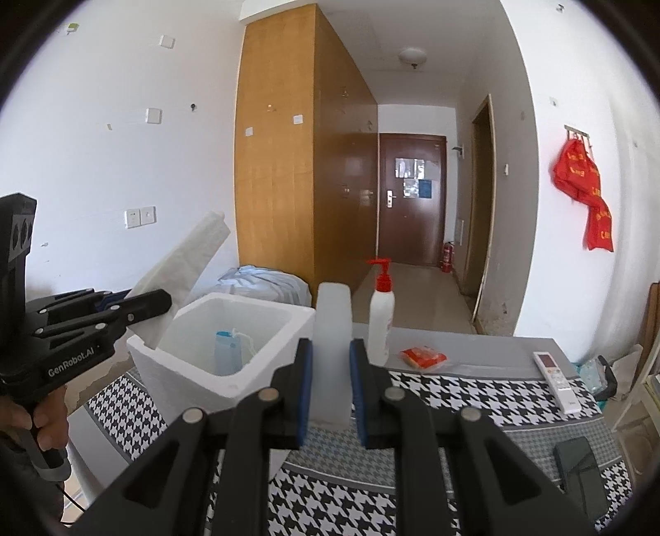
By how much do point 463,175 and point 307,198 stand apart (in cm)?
247.0

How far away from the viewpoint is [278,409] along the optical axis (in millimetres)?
73

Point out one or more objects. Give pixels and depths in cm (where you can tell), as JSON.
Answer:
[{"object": "dark phone", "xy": [578, 461]}, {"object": "box", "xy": [231, 383], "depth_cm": 17.8}, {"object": "remote", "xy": [554, 379]}, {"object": "pump bottle", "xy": [381, 313], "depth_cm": 39.7}, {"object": "translucent soft pack", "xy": [333, 354], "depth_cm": 12.0}, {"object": "table", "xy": [474, 391], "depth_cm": 35.0}]

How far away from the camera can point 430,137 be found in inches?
121.50

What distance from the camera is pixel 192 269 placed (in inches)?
6.93

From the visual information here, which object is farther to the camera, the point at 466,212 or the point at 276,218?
the point at 466,212

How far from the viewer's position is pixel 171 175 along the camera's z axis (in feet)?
3.433

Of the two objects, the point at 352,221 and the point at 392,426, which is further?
the point at 352,221

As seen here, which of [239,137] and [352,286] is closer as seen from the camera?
[239,137]

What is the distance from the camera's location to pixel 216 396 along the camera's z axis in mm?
167

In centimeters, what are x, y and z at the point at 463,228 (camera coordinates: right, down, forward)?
(165.8, -65.0, 281.6)

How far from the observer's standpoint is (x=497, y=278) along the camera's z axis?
5.058 feet

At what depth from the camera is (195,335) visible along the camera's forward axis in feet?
1.019

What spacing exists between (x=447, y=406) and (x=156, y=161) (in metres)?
1.441

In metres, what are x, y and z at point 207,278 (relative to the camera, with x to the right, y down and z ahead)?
(-0.762, -0.015, 1.433)

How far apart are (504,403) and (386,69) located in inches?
119.47

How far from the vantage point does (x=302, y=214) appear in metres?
1.459

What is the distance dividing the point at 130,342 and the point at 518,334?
1614 mm
